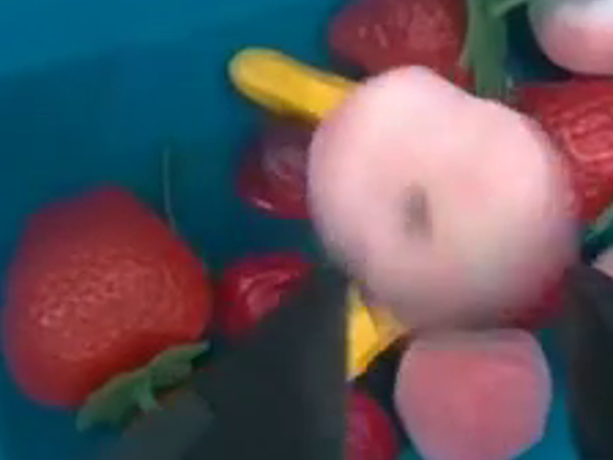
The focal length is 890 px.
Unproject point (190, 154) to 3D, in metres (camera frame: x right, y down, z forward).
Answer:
(-0.025, -0.016, 0.193)

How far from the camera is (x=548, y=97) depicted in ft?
0.599

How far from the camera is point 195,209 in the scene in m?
0.194

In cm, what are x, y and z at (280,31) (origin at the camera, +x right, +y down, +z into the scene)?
(-0.5, -4.2, 18.7)

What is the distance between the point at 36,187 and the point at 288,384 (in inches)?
4.93

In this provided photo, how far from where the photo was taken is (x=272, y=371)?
0.078m

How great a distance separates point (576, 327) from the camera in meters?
0.095

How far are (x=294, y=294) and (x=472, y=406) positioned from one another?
0.317 feet

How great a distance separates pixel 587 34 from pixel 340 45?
51 mm

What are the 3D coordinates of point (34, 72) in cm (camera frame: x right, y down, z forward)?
(-5.5, -3.2, 18.2)

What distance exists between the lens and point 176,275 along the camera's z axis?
170 millimetres

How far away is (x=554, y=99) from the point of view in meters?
0.181

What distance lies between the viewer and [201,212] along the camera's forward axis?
0.638ft

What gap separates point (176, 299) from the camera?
170 mm

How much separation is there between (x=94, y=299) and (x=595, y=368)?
0.101m

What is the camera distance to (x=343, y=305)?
0.315ft
